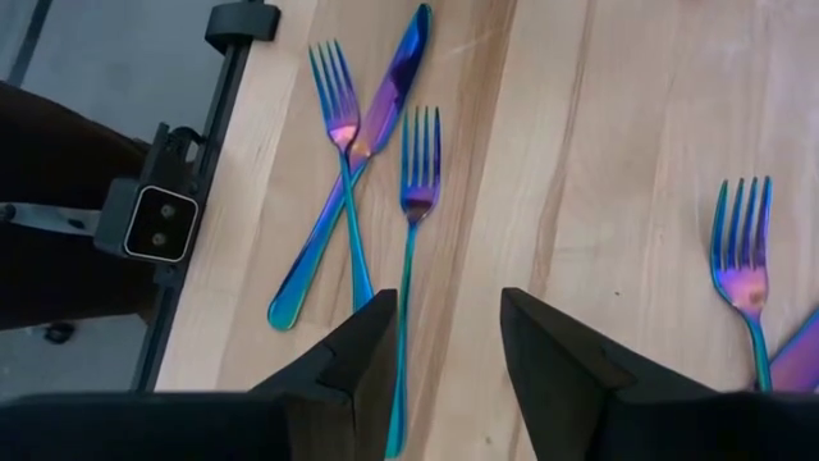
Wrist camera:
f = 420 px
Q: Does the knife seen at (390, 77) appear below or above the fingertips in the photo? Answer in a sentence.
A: In the photo, the knife seen at (390, 77) is above the fingertips.
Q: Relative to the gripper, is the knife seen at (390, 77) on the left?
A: Yes.
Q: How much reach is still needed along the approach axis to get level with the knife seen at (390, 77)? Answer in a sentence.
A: The forward offset of the knife seen at (390, 77) from the gripper's fingertips along the tool axis is 19.4 cm.
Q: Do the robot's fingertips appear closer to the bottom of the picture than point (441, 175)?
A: Yes.
